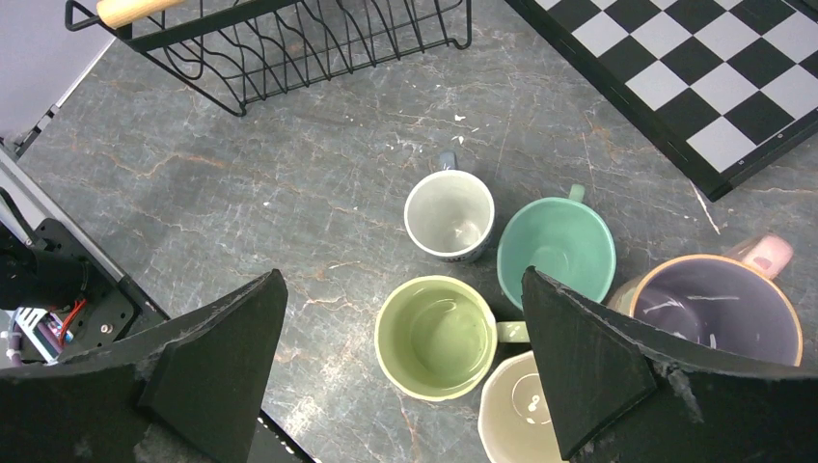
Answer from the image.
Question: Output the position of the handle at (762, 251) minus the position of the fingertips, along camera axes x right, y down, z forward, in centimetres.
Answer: (21.9, -0.6, 10.3)

